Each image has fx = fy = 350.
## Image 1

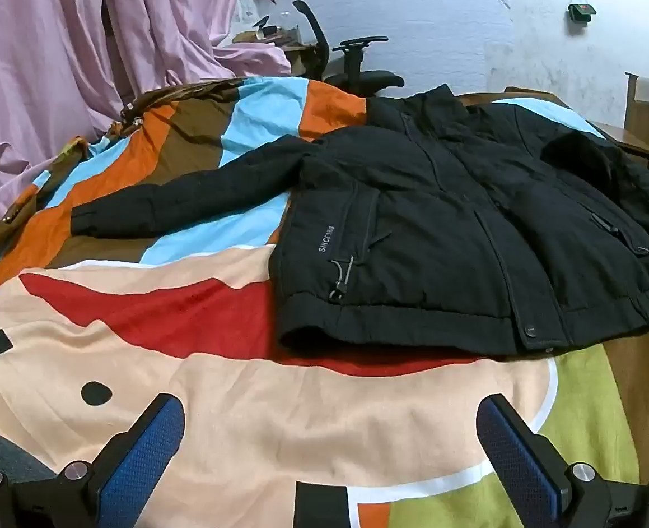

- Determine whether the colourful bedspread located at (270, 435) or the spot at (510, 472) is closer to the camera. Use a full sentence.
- In the depth comparison of the colourful bedspread located at (270, 435) and the spot at (510, 472), the closer one is the spot at (510, 472).
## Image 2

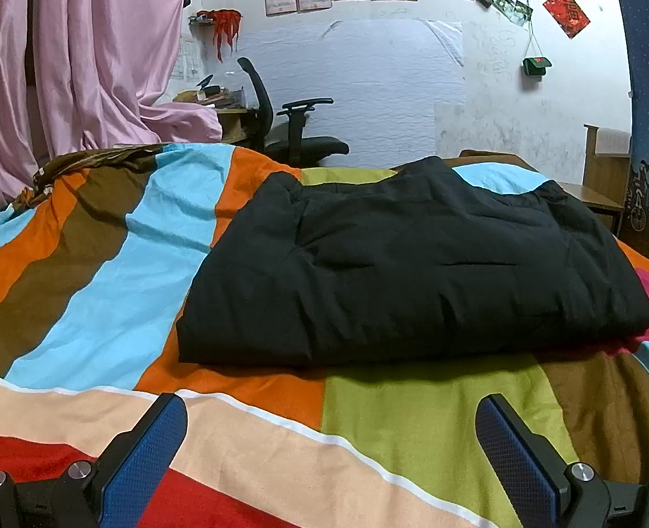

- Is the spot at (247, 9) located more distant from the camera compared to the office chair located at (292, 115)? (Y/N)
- Y
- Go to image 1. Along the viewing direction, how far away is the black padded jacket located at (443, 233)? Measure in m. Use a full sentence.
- The camera sees the black padded jacket located at (443, 233) at a depth of 0.380 m.
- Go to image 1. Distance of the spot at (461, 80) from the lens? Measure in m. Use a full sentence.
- The spot at (461, 80) is at a depth of 1.947 m.
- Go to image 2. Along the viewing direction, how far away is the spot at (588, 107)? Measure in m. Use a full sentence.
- From where the picture was taken, the spot at (588, 107) is about 1.782 m away.
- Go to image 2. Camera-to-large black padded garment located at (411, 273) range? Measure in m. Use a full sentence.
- The z-distance from the camera to the large black padded garment located at (411, 273) is 0.277 m.
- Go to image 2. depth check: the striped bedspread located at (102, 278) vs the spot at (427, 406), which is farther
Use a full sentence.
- Between the striped bedspread located at (102, 278) and the spot at (427, 406), the object deeper in the scene is the striped bedspread located at (102, 278).
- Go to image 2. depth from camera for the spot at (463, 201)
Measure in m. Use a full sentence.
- The distance from the camera to the spot at (463, 201) comes out to 0.323 m.
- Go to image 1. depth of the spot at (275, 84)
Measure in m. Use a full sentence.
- The camera sees the spot at (275, 84) at a depth of 0.904 m.
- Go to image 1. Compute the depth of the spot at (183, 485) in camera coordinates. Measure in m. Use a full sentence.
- The spot at (183, 485) is at a depth of 0.204 m.
